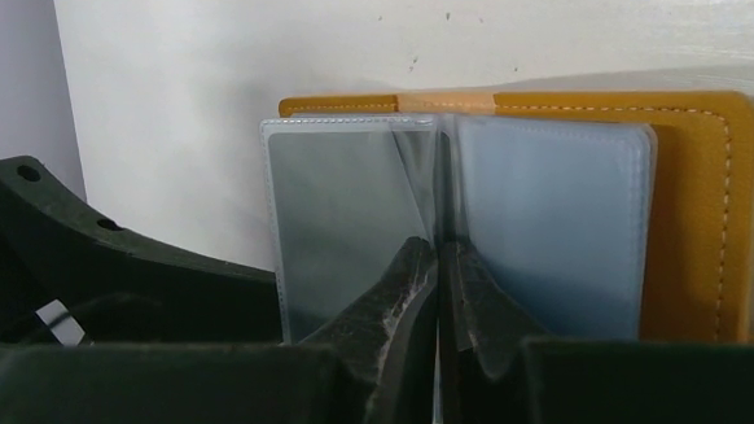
Q: Left or right of the gripper: the wallet at pixel x=698, y=258? Format: JSON
A: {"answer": "right"}
Q: How far from the camera would you say the wallet at pixel x=698, y=258 is? Give it in cm. Format: JSON
A: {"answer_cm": 10.1}
